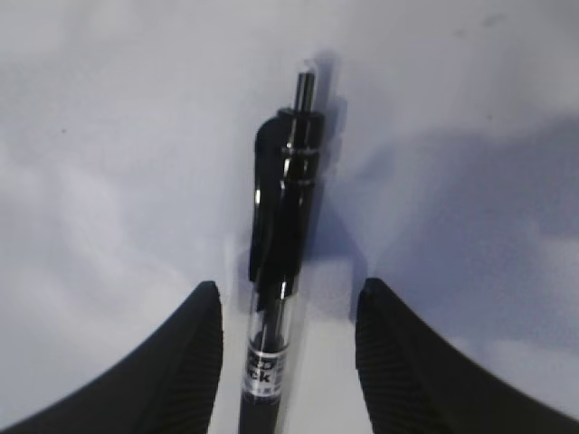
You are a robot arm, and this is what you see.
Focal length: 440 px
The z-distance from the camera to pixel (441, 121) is 0.104 m.
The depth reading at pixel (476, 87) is 0.100 m.
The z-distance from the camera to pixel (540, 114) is 0.100 m.
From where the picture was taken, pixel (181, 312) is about 0.098 m away.
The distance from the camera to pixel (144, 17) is 0.108 m.
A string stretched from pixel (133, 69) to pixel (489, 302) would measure 0.110 m.
